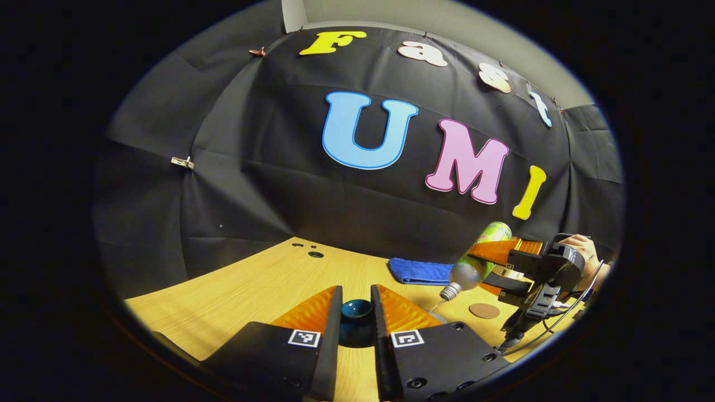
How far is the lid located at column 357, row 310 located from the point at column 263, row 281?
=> 30.6 cm.
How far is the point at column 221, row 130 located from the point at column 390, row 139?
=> 65.8 cm.
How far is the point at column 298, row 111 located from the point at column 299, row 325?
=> 73.7 cm.
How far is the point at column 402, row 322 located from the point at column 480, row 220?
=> 77.4 cm.
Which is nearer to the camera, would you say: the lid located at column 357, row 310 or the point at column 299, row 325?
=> The point at column 299, row 325.
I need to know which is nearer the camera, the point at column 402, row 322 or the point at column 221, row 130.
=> The point at column 402, row 322.
